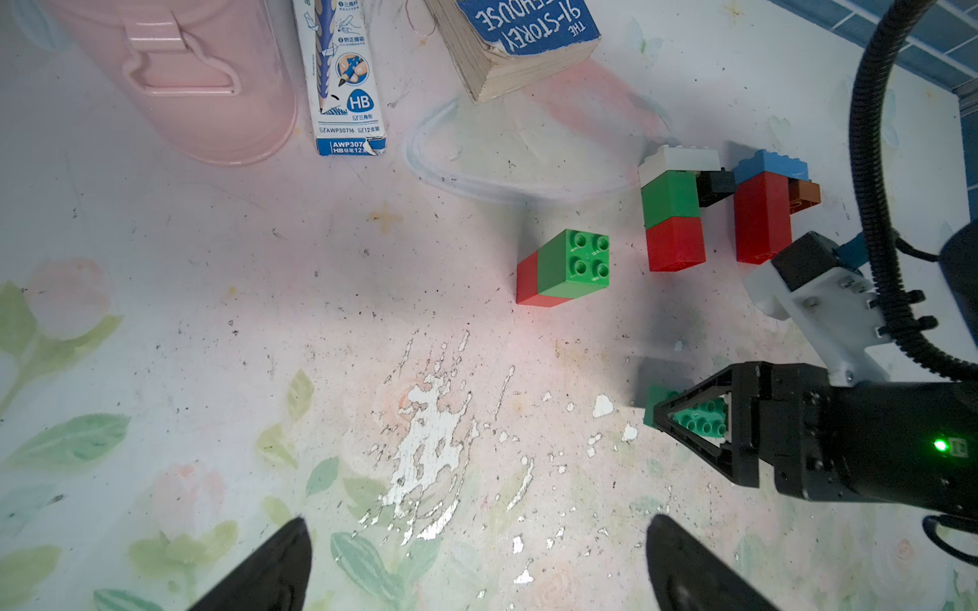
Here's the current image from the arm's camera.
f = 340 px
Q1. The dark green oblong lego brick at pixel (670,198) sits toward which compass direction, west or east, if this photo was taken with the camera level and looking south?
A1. west

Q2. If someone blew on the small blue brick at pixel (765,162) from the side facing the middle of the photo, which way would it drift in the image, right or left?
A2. right

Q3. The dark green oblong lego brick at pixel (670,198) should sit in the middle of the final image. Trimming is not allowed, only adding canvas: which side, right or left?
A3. right

